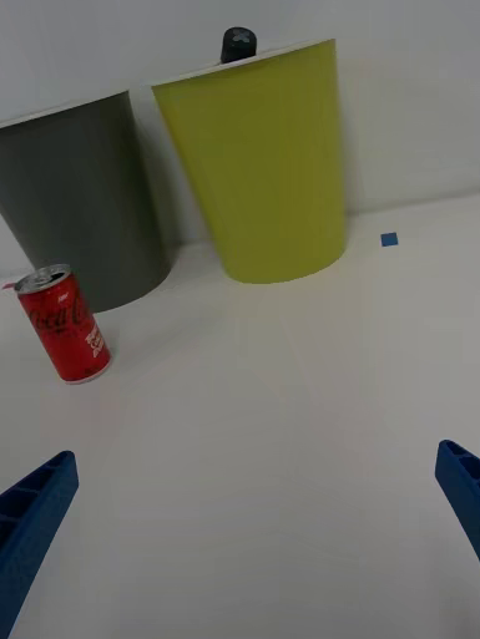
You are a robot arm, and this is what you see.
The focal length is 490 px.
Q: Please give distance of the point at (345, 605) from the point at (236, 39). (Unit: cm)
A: 42.0 cm
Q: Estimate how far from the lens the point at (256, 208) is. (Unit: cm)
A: 51.2 cm
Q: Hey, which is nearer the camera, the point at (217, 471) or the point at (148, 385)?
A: The point at (217, 471)
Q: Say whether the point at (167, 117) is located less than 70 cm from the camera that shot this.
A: Yes
